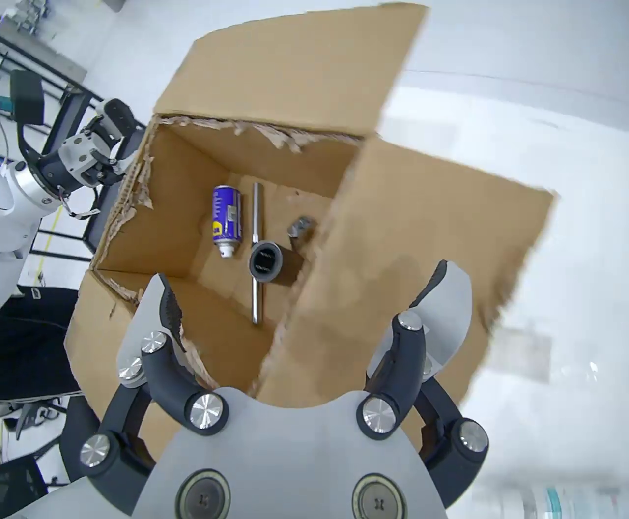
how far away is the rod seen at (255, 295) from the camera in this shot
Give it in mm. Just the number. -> 359
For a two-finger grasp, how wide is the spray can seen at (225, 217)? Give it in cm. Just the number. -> 4.2
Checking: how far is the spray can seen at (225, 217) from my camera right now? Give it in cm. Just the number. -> 36.9
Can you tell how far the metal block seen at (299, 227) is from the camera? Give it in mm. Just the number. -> 333
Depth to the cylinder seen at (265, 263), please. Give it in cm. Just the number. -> 30.9
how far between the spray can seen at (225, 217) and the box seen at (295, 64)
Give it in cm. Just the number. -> 23.3
